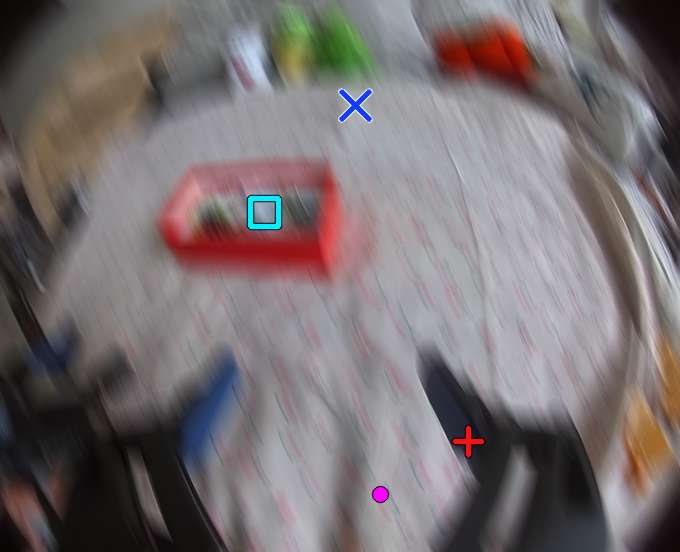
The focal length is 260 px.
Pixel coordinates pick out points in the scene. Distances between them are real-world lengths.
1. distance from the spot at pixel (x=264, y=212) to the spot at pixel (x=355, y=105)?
30.1 cm
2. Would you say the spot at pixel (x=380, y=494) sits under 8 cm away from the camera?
No
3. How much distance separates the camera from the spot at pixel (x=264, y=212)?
25.9 cm
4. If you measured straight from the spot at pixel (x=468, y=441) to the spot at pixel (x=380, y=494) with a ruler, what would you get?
12.6 cm
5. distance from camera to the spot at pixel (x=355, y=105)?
38.7 cm
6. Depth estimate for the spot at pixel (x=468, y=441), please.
6.3 cm
